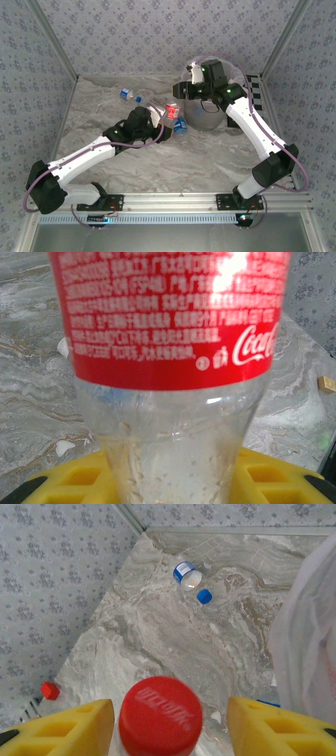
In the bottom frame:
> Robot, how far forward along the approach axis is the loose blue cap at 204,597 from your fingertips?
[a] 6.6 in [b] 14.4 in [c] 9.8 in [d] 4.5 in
[b]
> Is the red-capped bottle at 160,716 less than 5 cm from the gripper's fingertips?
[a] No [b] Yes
[b]
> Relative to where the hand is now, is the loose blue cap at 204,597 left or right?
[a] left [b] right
[b]
